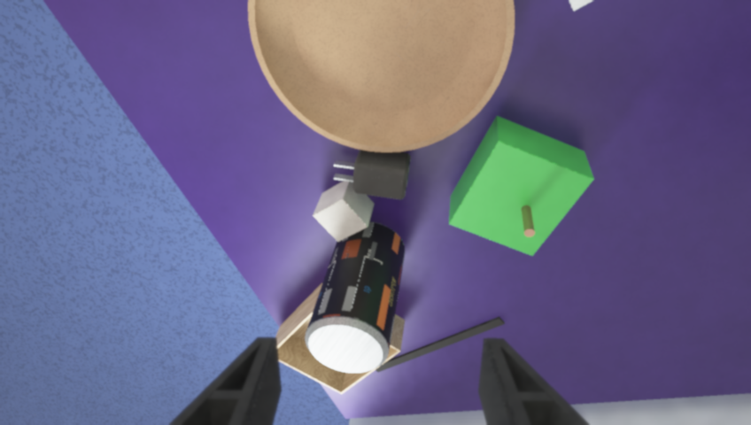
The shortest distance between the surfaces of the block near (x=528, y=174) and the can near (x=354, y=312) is 6 cm.
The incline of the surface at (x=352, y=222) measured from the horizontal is 0°.
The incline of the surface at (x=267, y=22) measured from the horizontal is 46°.
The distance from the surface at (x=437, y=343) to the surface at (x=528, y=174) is 26 cm.
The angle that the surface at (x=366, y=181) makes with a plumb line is 90°.
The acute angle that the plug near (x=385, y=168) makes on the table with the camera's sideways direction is 4°.
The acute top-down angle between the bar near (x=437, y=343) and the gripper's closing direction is 41°.
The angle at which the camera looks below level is 51°.
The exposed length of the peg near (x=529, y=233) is 3 cm.
